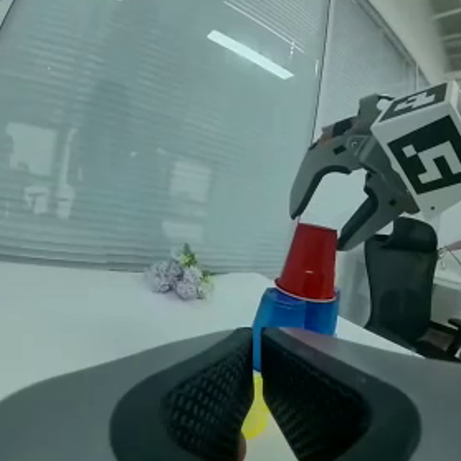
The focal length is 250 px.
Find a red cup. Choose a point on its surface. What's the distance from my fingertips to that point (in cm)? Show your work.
Where the fingertips would meet: pixel (264, 322), depth ≈ 11.0 cm
Red cup: pixel (306, 278), depth ≈ 25.6 cm
Forward = object depth - fingertip depth = 25.6 - 11.0 = 14.6 cm
Right of the fingertips ≈ 5.5 cm
Down from the fingertips ≈ 2.2 cm
Straight-line distance = sqrt(forward^2 + right^2 + down^2) = sqrt(14.6^2 + 5.5^2 + 2.2^2) = 15.8 cm
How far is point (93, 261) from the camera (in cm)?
58.9
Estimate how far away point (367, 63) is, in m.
1.213
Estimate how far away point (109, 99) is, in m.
0.564
